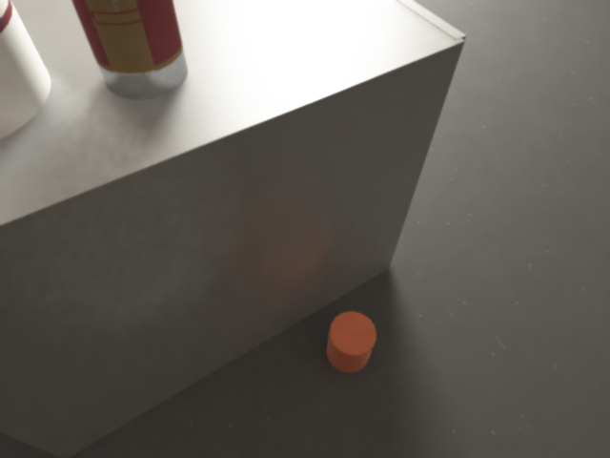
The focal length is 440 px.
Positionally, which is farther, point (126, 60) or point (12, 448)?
point (12, 448)

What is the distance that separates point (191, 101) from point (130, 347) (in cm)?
17.8

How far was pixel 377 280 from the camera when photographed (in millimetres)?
483

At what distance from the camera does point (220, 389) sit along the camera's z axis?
16.15 inches

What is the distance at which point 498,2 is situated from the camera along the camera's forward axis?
853 mm

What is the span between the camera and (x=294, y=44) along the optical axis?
0.267 meters

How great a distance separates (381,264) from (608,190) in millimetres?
336

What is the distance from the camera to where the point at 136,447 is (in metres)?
0.380

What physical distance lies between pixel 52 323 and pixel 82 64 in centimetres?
14.7

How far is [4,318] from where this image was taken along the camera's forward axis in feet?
0.726

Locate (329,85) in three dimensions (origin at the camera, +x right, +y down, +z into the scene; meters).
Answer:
(0.013, -0.080, 0.244)

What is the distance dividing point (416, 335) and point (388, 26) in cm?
29.4

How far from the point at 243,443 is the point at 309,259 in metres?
0.172

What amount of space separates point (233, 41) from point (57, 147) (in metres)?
0.120

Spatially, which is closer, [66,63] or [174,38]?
[174,38]

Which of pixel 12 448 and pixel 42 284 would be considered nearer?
pixel 42 284

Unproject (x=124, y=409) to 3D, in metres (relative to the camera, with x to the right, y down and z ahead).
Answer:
(-0.152, 0.152, 0.370)

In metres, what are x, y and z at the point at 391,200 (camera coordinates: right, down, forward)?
(0.073, -0.024, 0.374)

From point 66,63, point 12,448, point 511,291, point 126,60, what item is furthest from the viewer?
point 511,291

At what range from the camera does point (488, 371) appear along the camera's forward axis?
42.5 cm

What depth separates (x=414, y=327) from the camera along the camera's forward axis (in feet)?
1.478

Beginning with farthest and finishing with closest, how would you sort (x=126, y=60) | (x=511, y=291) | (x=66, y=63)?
(x=511, y=291) → (x=66, y=63) → (x=126, y=60)

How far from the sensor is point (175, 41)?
0.225m
